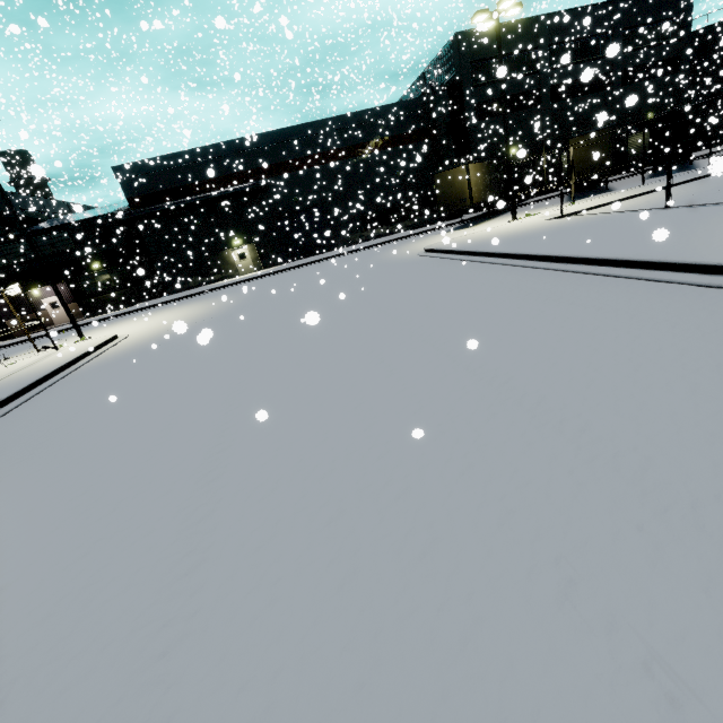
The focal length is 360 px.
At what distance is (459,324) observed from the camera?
7.21 meters

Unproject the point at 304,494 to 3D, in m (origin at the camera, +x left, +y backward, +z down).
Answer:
(0.57, -3.63, 1.33)

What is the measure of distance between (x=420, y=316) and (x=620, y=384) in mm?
4794

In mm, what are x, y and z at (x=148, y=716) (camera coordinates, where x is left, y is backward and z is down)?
(1263, -2145, 2108)

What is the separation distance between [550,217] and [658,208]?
16.2 ft

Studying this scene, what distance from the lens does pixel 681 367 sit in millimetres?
4070

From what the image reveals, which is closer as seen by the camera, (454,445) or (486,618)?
(486,618)

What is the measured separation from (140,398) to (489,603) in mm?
7976

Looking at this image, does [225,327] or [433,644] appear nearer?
[433,644]

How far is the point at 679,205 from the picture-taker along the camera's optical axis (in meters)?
13.1

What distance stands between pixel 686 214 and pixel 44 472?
53.7 ft

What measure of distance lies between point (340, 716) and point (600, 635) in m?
1.47

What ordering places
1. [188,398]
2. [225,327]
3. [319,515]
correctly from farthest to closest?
[225,327]
[188,398]
[319,515]

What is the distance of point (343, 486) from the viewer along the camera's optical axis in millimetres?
3594

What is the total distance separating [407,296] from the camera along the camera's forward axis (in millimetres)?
10648

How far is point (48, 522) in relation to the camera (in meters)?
4.31

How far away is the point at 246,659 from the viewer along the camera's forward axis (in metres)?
2.31

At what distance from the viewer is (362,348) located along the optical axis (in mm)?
7332

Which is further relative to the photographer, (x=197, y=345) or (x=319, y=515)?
(x=197, y=345)

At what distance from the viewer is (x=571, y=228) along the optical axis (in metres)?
13.1

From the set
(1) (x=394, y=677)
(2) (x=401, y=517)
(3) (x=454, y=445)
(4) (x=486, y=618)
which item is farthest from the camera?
(3) (x=454, y=445)

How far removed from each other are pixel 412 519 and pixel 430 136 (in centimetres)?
3934

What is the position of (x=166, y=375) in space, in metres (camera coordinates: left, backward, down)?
(4.89, -9.06, 0.35)
